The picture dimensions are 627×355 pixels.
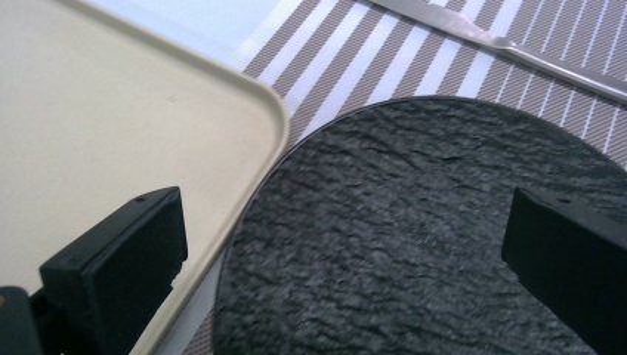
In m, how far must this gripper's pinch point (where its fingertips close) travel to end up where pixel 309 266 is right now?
0.049

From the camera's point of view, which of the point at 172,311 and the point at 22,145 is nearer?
the point at 172,311

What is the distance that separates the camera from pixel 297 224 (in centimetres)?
15.1

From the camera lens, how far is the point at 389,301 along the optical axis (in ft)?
0.469

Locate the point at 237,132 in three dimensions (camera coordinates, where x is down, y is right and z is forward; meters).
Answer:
(-0.026, -0.044, 0.189)

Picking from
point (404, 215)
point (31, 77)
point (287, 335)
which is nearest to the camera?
point (287, 335)

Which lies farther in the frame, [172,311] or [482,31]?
[482,31]

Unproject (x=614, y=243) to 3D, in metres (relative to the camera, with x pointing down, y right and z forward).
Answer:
(0.013, 0.058, 0.061)

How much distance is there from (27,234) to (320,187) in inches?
6.25

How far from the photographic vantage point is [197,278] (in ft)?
0.501

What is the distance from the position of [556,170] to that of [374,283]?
0.107 meters

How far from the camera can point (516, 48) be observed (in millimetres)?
203

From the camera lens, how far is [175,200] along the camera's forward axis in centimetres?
8.6

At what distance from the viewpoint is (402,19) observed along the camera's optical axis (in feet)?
0.727

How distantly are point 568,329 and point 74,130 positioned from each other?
0.277 meters

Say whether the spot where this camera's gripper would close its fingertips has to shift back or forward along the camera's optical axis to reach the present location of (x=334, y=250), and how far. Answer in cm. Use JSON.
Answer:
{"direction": "forward", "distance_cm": 3.7}

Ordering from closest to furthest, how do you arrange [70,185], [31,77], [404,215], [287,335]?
1. [287,335]
2. [404,215]
3. [70,185]
4. [31,77]

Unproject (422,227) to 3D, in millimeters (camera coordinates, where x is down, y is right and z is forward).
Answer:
(24, 53, 154)

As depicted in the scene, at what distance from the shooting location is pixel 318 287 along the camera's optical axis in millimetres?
143

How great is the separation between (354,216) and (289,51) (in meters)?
0.123

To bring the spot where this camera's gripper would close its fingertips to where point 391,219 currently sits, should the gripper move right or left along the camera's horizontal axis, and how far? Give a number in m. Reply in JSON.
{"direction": "right", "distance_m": 0.029}

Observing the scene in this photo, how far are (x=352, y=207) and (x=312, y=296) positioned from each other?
0.147 feet

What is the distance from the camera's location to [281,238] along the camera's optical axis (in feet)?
0.484

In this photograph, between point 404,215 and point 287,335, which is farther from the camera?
point 404,215

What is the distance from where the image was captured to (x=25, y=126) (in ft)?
0.640

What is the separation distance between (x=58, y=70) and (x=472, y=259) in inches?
10.71

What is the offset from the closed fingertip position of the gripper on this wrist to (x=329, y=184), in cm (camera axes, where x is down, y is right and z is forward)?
(-0.3, -0.1, 4.6)
